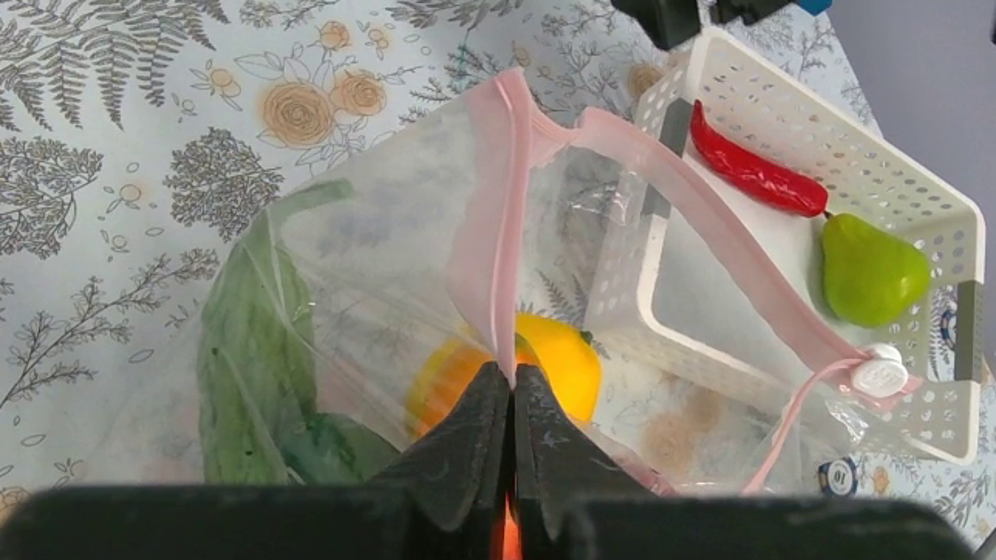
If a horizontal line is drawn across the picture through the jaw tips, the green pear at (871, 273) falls above it.
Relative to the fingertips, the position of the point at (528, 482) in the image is lower.
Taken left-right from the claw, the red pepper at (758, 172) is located 0.18 metres right.
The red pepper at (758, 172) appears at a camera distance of 0.50 metres.
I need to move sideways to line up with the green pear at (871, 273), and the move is 0.27 metres right.
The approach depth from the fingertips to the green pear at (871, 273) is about 0.25 metres.
